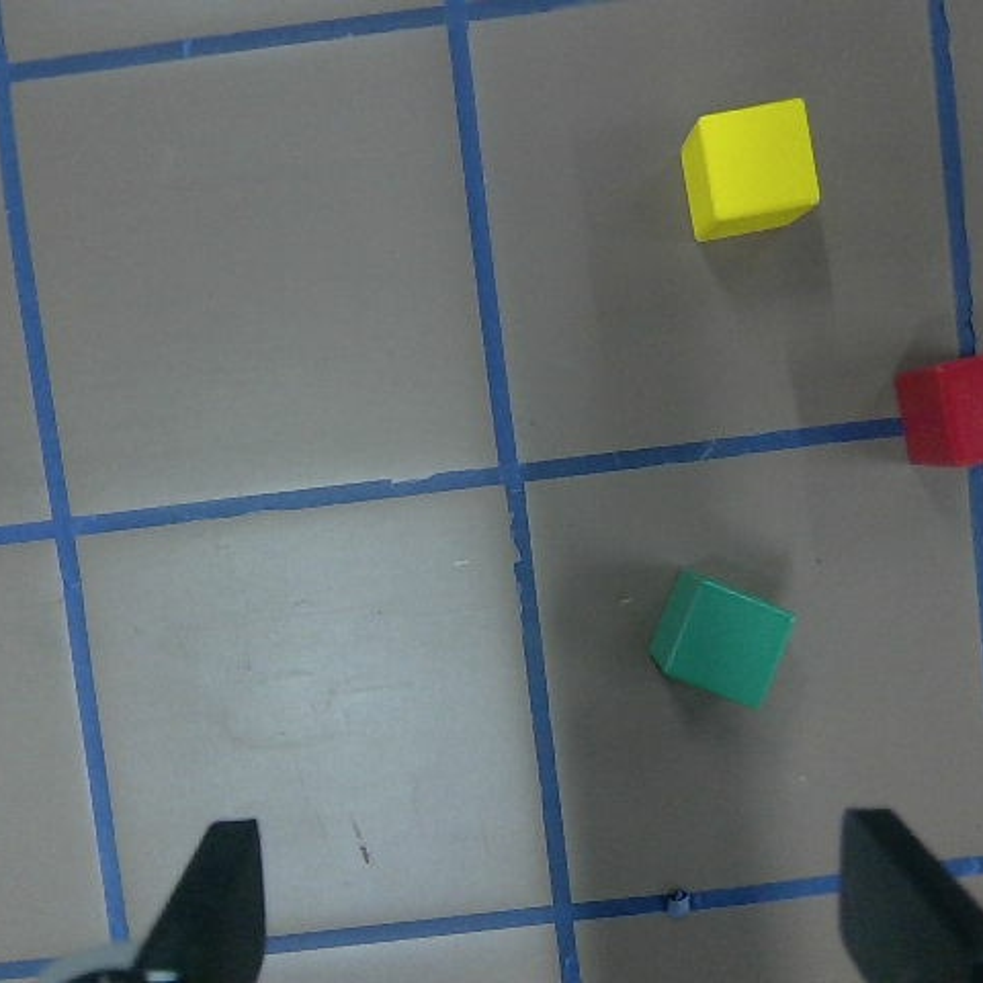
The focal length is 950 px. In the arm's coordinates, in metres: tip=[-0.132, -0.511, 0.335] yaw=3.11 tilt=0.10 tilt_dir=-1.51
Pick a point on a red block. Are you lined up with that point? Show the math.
Red block: pixel (971, 410)
Where the gripper would land: (506, 596)
Error right in the image ≈ 0.218 m
Error up in the image ≈ 0.089 m
Image right, in the arm's axes = (cos(yaw), sin(yaw)) = (cos(3.11), sin(3.11)) = (-1.000, 0.032)
Image up, in the arm's axes = (-sin(yaw), cos(yaw)) = (-0.032, -1.000)
Move = error right × image right + error up × image up = 0.218 × (-1.000, 0.032) + 0.089 × (-0.032, -1.000) = (-0.221, -0.082) m
Target = tip + move = (-0.132, -0.511) + (-0.221, -0.082) = (-0.353, -0.593) m
Distance to move = √((-0.221)² + (-0.082)²) = 0.236 m
Lined up (within 0.02 m)? 0.236 ≥ 0.02, so no
